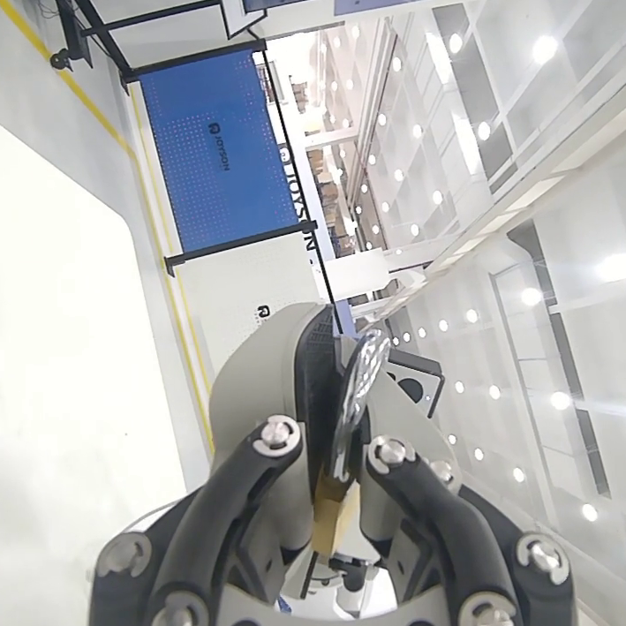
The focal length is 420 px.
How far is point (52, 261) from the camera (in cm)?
41.0
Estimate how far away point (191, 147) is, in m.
2.935
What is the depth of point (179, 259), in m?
2.967
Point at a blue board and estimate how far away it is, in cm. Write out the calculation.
Location: (218, 150)
Edges: (197, 62), (240, 238)
Size in the image = sqrt((240 - 197)^2 + (238 - 62)^2) = 181 px
Actual size ≈ 128.0 cm
Distance from the camera = focal length * actual size / size in the image = 420 * 128.0 / 181 = 297.0 cm
